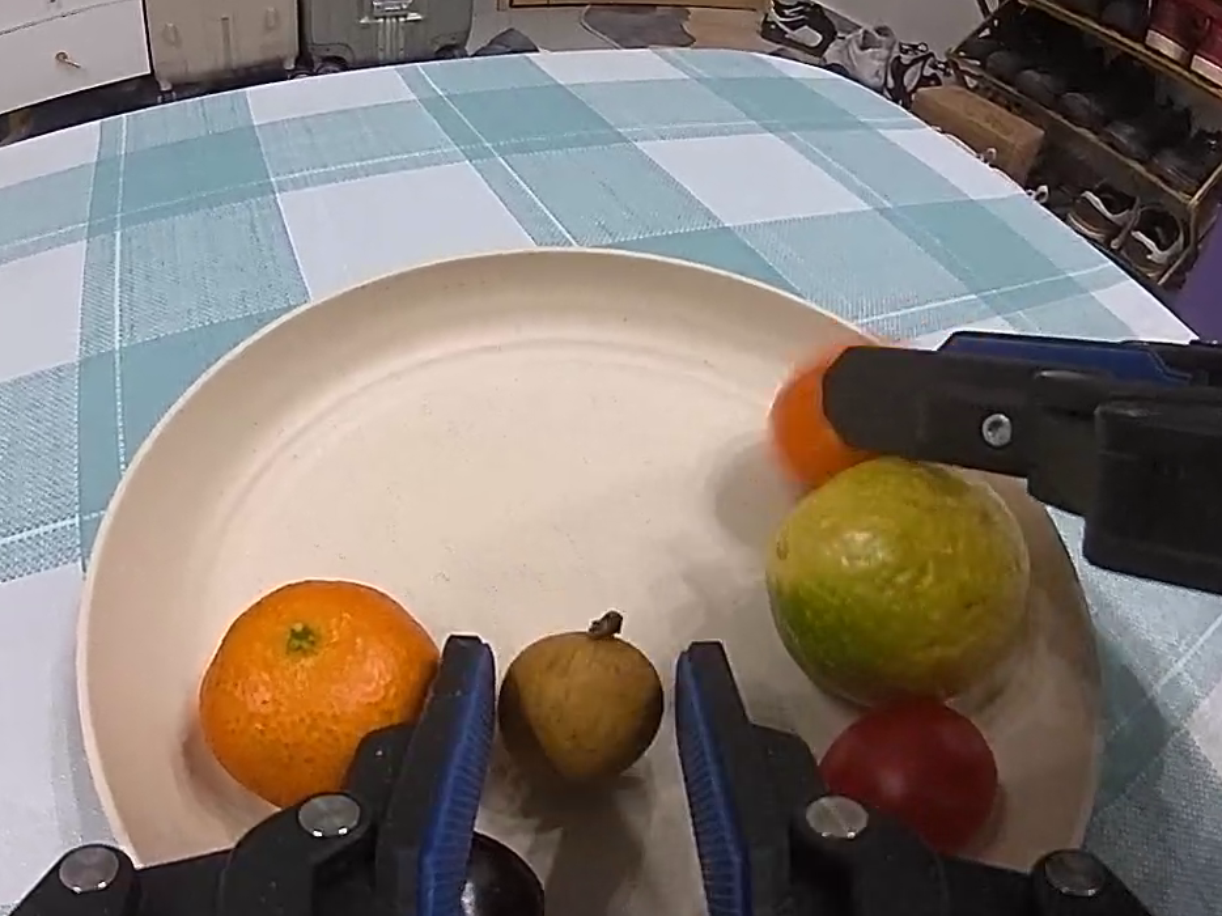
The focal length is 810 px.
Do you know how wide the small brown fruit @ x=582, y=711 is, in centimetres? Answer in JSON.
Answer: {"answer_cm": 2.5}
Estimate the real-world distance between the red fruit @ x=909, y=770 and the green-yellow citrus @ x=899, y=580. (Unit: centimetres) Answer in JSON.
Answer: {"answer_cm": 3.6}
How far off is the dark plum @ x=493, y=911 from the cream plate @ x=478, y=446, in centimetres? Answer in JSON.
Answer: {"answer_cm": 12.4}
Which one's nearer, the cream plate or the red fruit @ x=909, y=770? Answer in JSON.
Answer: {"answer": "red fruit"}
